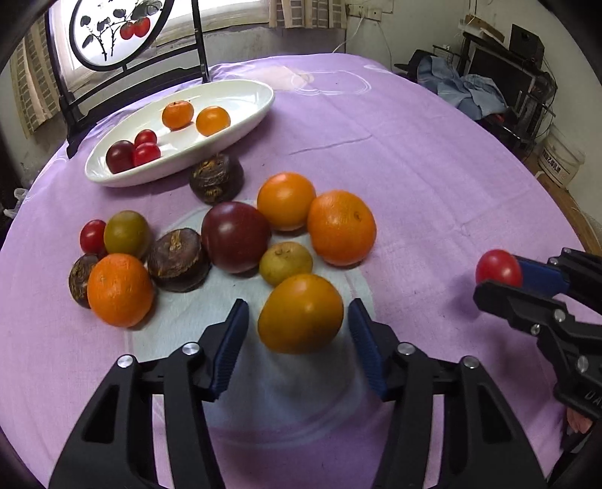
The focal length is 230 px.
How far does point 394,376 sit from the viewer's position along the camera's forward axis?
0.213 ft

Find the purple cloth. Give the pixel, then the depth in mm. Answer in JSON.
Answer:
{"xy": [433, 169], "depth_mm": 196}

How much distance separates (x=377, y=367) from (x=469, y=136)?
36.1 centimetres

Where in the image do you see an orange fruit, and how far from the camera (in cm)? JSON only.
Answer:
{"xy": [301, 314], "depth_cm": 9.0}

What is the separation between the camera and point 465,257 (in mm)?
140

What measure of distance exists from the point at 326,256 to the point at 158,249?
0.334 feet

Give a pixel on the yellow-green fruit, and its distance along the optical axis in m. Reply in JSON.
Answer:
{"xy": [286, 262], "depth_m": 0.116}

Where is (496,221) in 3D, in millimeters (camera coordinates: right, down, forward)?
(187, -25, 157)

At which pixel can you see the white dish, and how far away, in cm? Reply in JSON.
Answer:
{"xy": [245, 90], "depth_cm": 27.5}

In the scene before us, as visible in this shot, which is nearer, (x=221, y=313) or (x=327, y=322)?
(x=327, y=322)

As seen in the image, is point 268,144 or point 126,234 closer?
point 126,234

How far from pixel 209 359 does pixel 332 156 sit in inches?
7.70

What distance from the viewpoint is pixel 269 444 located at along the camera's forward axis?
8.2cm

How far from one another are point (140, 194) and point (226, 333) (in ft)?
0.58

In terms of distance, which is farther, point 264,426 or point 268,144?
point 268,144

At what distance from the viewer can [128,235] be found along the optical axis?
126 mm

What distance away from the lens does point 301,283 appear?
3.88 inches

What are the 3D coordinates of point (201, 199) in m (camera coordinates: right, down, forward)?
(-0.076, -0.038, 0.167)

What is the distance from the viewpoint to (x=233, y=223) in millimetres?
117

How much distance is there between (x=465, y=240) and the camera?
0.15m

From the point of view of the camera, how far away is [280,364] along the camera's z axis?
108 millimetres
